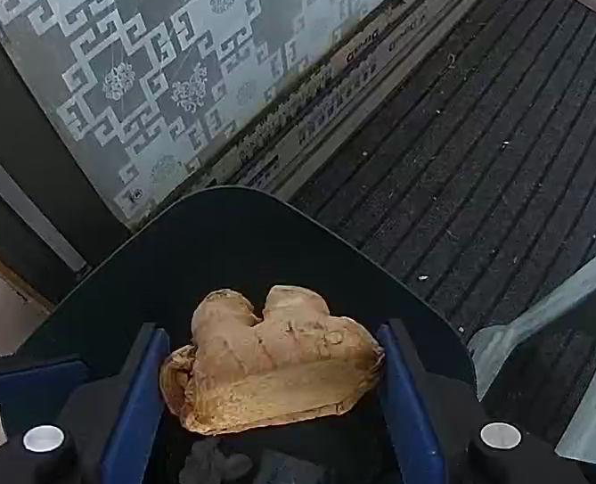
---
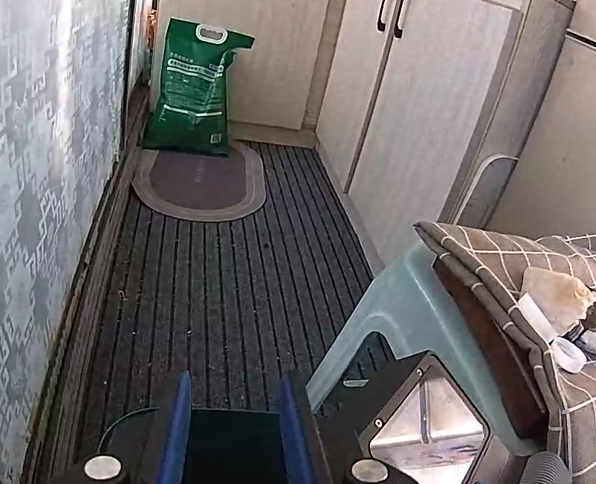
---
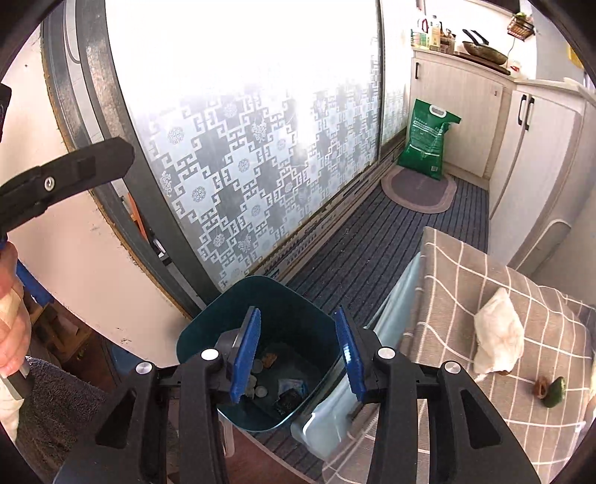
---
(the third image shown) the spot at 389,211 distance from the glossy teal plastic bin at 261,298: 72.2 cm
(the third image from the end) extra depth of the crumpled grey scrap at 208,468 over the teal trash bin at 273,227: 15.4 cm
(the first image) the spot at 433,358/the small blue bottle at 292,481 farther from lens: The small blue bottle at 292,481
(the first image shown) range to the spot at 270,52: 49.9 cm
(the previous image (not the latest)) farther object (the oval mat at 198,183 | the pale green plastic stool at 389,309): The oval mat
